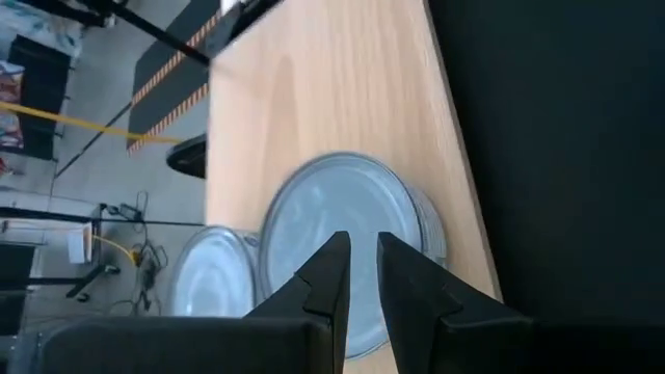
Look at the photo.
> Given the spot at pixel (580, 262) and the spot at pixel (142, 90), return the one farther from the camera.
The spot at pixel (142, 90) is further.
> How far away does the spot at pixel (23, 298) sit from the point where this was shot in metres? No need to be exact.
Somewhere near 2.4m.
> I'm checking: the spot at pixel (200, 110) further than 1m from the camera?
yes
> 0.08m: is the spot at pixel (615, 284) farther than that from the camera?
yes
> Depth estimate for the spot at pixel (26, 64), please. In metres, please. No need to be exact.
3.9m or so.
> What's the spatial distance between the spot at pixel (26, 64) and the spot at pixel (615, 284) in metres? No need to be exact.
approx 5.5m
> I'm wondering how far the spot at pixel (200, 110) is from the spot at pixel (142, 90). In metres, please. No need to be exact.
My estimate is 1.1m.
